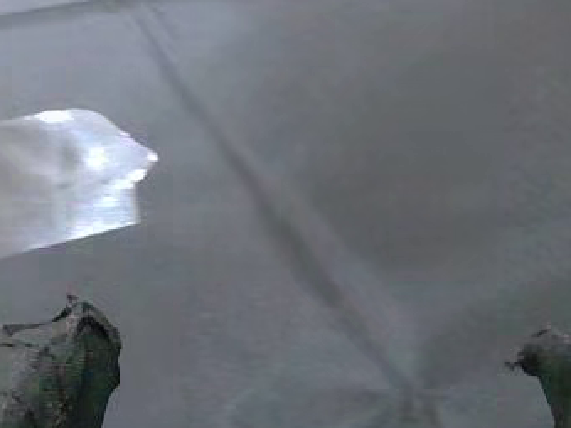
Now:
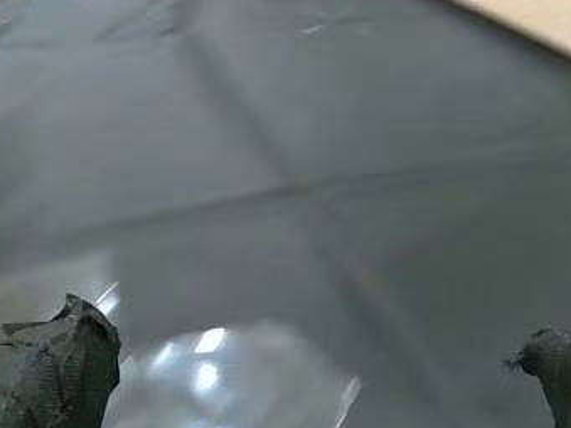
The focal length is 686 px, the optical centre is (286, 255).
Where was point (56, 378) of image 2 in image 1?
on the gripper
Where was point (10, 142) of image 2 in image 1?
out of view
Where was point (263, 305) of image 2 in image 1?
[78, 90]
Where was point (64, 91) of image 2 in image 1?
out of view
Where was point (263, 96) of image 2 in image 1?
out of view
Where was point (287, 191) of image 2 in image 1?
out of view
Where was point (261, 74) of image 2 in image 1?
out of view
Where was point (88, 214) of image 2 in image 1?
out of view
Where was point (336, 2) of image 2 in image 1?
out of view
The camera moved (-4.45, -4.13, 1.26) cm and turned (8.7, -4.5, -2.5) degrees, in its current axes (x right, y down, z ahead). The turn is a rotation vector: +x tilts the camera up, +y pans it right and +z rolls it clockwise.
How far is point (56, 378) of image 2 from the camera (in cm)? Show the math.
Same point in image 1: it moves with the camera, so can't triangulate
Depth ≈ 8.0 cm
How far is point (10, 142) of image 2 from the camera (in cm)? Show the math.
Same point in image 1: out of view, so can't triangulate
Depth ≈ 33.8 cm
